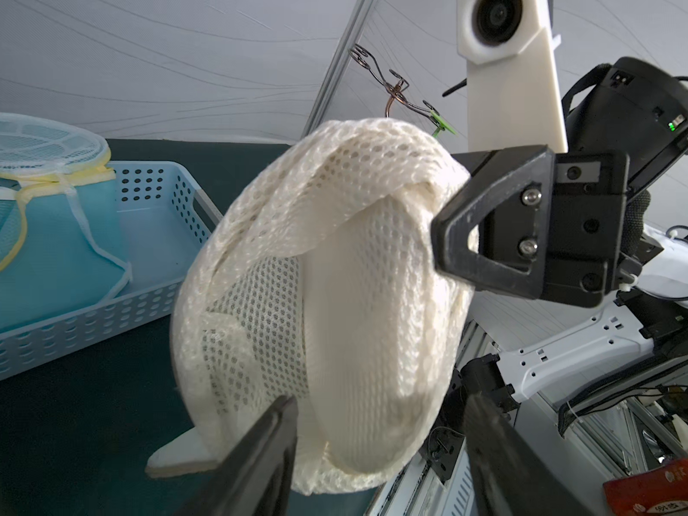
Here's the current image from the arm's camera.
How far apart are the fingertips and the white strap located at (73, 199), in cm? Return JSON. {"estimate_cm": 45.0}
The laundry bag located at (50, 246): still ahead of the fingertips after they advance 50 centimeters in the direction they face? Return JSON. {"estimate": false}
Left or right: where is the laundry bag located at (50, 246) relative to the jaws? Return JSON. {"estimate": "left"}
